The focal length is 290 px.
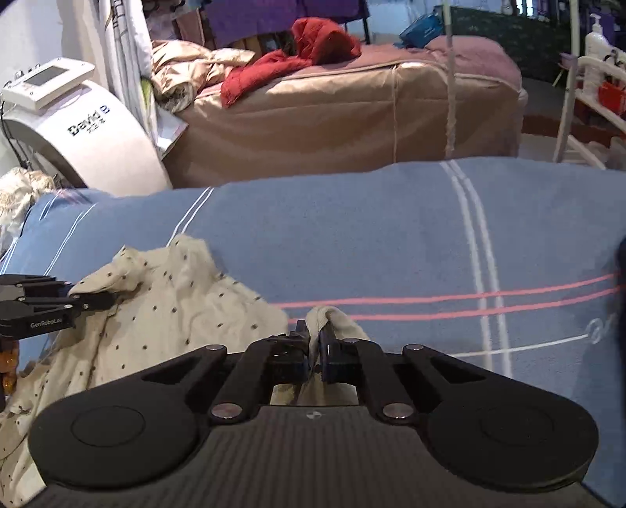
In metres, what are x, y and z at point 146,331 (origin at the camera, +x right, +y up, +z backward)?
(-0.131, -0.060, -0.195)

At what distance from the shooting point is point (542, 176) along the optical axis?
0.809 ft

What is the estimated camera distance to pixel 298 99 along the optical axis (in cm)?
84.2

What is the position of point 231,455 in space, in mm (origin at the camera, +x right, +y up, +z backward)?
(-15, -36, -42)

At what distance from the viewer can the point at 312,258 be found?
258 millimetres

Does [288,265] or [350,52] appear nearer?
[288,265]

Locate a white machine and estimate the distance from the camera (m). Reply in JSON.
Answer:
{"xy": [90, 141], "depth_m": 0.673}

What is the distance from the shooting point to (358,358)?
85mm

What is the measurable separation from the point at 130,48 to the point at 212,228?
1.011 m

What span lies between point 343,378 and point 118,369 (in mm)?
191

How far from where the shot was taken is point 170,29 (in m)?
1.316

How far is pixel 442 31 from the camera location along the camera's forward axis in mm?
934

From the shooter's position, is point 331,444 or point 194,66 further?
point 194,66

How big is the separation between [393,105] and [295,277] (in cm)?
77.6

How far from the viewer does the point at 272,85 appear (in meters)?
0.853

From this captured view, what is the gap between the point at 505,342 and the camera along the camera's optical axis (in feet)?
0.543

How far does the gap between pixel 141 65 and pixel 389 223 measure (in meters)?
1.108
